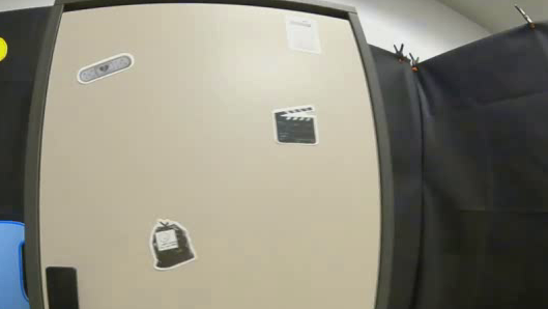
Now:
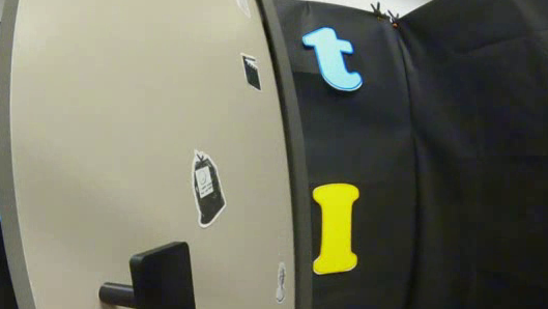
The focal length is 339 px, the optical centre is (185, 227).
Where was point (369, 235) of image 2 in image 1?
hidden
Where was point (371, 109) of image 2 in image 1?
hidden
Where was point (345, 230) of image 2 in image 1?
hidden
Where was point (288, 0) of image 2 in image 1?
hidden
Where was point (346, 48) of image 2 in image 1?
hidden
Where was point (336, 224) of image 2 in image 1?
hidden
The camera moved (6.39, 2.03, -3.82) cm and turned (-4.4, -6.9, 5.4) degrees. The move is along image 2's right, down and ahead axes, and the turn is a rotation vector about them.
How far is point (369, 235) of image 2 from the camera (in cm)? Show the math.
Match in image 1: hidden, so can't triangulate
Estimated depth ≈ 90.4 cm
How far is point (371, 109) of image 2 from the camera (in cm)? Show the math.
Match in image 1: hidden, so can't triangulate
Estimated depth ≈ 86.3 cm
